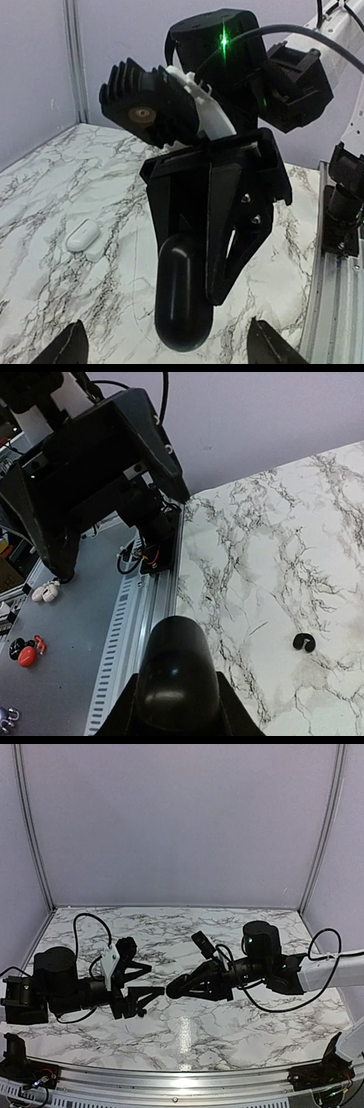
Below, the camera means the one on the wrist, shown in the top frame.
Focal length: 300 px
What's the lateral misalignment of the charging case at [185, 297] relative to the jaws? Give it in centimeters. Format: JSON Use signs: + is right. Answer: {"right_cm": 1}
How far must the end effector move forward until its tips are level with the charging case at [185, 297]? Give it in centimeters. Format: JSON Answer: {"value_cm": 4}
